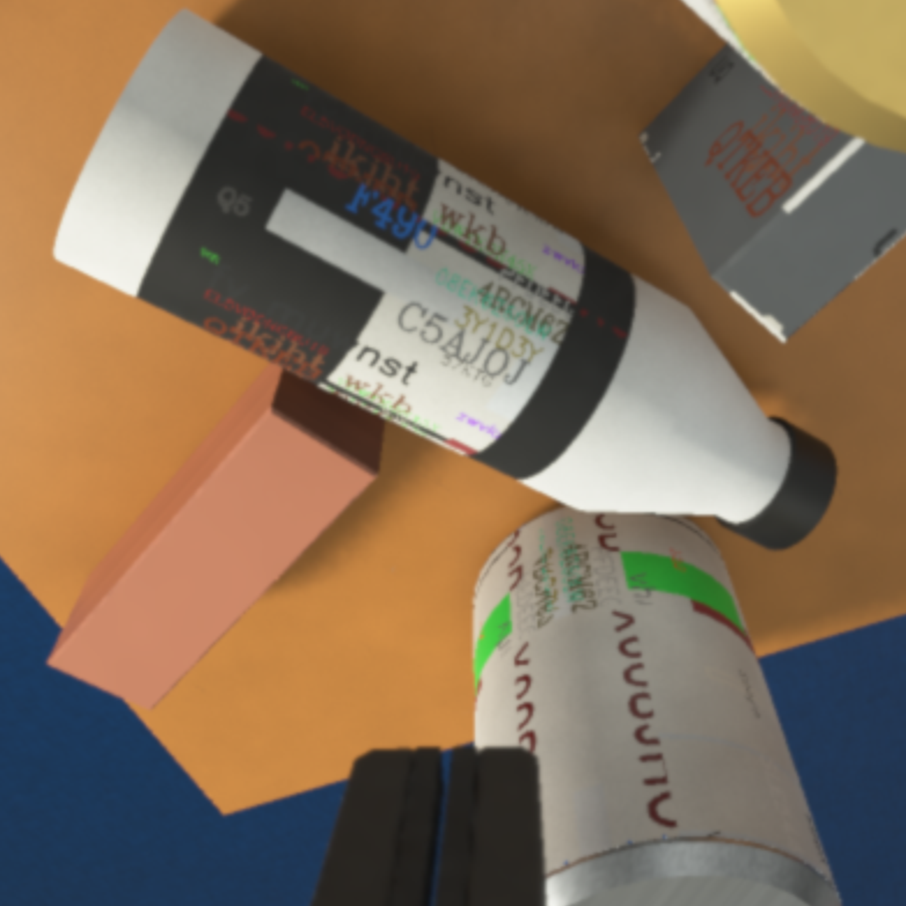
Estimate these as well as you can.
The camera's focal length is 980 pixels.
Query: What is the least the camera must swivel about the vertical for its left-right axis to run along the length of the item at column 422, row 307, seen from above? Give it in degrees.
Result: 30°
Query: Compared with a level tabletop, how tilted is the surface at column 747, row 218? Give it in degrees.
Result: 90°
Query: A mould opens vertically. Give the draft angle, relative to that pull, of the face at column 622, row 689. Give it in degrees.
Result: 0°
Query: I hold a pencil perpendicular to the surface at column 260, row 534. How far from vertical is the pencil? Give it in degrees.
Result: 0°
